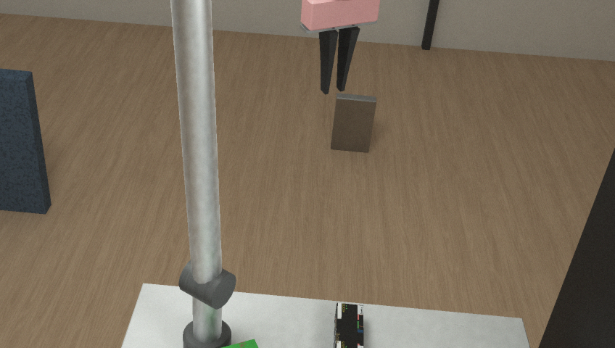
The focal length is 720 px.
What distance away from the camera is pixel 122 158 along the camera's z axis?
2.690 m

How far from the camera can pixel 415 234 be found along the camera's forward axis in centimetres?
245.9

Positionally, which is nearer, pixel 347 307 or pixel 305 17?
pixel 305 17

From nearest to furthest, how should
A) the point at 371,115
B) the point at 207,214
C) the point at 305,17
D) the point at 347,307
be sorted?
the point at 207,214 → the point at 305,17 → the point at 347,307 → the point at 371,115

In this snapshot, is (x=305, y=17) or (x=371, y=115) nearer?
(x=305, y=17)

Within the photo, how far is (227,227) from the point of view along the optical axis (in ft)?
7.898

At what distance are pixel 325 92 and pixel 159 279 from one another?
1206 mm

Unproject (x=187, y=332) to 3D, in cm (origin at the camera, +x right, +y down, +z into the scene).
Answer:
(-18.5, 24.5, 111.7)

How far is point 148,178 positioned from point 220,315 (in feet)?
5.193

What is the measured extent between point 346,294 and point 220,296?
118.7cm

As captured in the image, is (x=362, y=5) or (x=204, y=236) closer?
(x=204, y=236)

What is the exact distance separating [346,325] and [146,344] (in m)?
0.317

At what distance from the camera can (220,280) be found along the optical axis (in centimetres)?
102.8

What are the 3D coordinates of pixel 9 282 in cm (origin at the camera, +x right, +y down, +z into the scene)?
(-87.1, 31.7, 211.5)

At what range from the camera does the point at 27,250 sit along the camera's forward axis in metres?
2.234

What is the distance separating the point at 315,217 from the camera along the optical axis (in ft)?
8.177

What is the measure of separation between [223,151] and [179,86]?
194.9cm

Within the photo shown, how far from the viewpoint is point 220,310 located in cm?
108.3

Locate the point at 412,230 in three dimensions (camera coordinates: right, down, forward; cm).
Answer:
(35.8, 19.5, 247.4)

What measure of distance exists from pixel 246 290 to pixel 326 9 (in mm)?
1274

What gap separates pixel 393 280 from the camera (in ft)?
7.406

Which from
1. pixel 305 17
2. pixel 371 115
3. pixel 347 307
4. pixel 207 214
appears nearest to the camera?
pixel 207 214

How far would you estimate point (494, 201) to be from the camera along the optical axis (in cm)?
266.0
